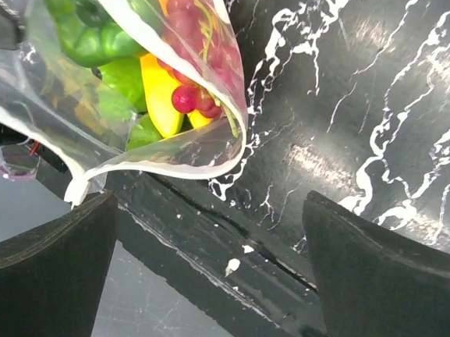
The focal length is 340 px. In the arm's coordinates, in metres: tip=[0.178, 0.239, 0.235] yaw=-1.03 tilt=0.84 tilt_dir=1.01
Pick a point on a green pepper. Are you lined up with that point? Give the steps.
Green pepper: at (90, 38)
Spot straight below the gripper: (306, 143)
Error right in the picture ≈ -0.095 m
Error up in the picture ≈ 0.080 m
Picture right, in the arm's axes = (cos(yaw), sin(yaw)) = (cos(-1.03), sin(-1.03)) = (0.515, -0.857)
Picture up, in the arm's axes = (-sin(yaw), cos(yaw)) = (0.857, 0.515)
Move = error right × picture right + error up × picture up = -0.095 × (0.515, -0.857) + 0.080 × (0.857, 0.515) = (0.020, 0.123) m
Target = tip + move = (0.178, 0.239) + (0.020, 0.123) = (0.198, 0.362) m
Distance to move = √(0.020² + 0.123²) = 0.125 m
Lined up (within 0.02 m)? 0.125 ≥ 0.02, so no
